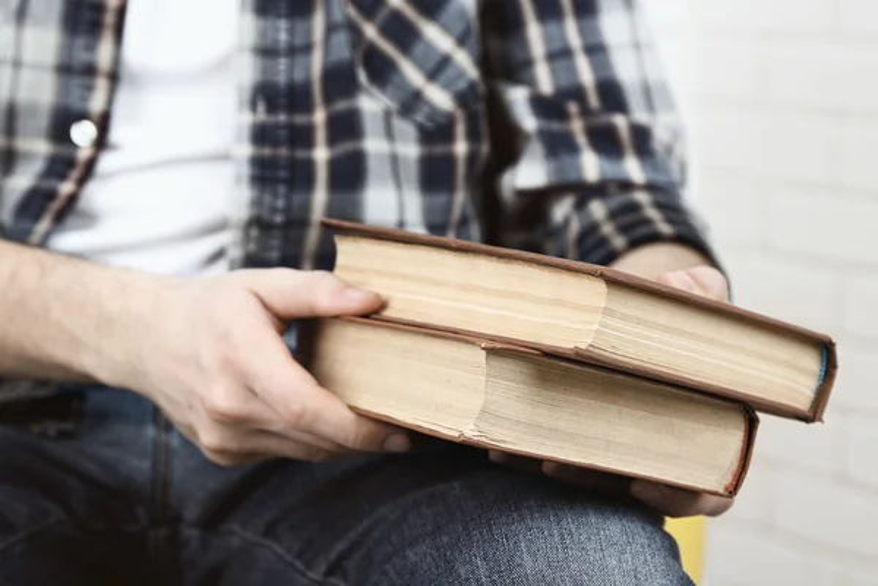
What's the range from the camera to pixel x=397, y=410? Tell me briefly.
34.2 inches or so.
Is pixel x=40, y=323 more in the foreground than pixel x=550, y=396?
no
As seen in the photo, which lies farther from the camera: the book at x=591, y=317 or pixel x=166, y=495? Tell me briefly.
Farther: pixel x=166, y=495
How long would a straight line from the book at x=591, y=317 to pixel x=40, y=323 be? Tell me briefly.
About 11.8 inches, straight-line.
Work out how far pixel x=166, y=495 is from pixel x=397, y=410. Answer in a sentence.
My estimate is 7.9 inches.
